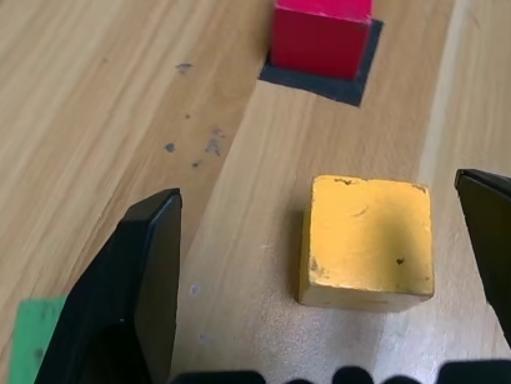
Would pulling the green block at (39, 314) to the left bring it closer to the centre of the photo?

no

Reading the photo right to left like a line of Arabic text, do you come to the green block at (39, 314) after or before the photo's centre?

after

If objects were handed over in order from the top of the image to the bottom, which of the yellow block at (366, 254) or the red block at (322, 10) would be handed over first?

the red block

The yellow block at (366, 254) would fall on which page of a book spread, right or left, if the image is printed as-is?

right

